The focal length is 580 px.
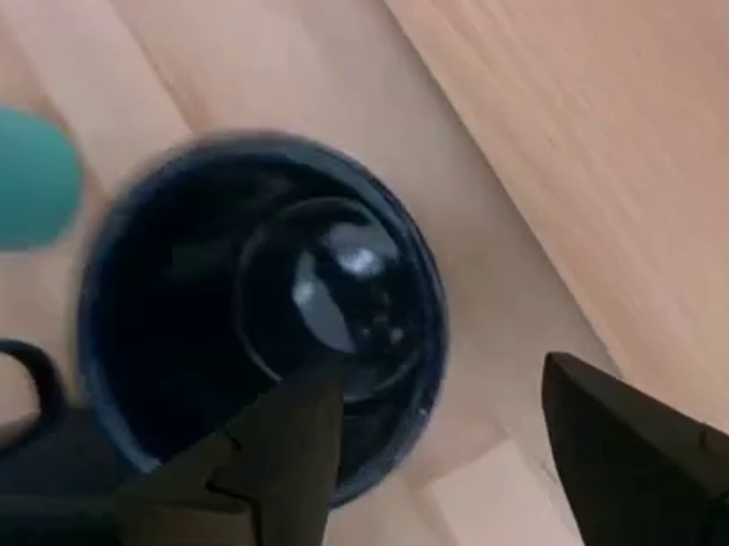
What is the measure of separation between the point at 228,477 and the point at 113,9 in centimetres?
24.8

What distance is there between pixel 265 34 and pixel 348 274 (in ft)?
0.339

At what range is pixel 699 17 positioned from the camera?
6.62 inches

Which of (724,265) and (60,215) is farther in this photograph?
(60,215)

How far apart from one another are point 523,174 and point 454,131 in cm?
5.3

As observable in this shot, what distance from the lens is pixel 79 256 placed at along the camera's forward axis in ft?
0.852

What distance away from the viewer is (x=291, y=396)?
84 millimetres

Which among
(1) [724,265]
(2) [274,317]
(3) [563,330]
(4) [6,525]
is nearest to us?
(4) [6,525]

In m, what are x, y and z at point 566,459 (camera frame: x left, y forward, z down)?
(-0.034, 0.093, 0.031)

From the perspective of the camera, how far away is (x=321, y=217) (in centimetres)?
23.3

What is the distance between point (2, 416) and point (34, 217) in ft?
0.325

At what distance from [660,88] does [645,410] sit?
0.428 ft

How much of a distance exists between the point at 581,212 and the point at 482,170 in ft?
0.178

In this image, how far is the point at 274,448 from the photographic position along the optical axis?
6.9cm

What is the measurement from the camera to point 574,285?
0.179 metres

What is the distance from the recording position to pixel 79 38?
25.5 cm

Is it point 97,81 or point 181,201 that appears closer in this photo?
point 181,201

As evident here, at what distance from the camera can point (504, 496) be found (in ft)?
0.750

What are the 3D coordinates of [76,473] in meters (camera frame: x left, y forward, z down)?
(0.105, 0.216, 0.073)

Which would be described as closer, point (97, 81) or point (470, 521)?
point (470, 521)

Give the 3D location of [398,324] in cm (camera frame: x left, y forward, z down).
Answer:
(-1.4, 22.9, 2.1)

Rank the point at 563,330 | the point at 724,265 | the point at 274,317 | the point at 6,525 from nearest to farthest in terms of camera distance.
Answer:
1. the point at 6,525
2. the point at 724,265
3. the point at 563,330
4. the point at 274,317

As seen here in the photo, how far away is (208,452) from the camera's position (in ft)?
0.222
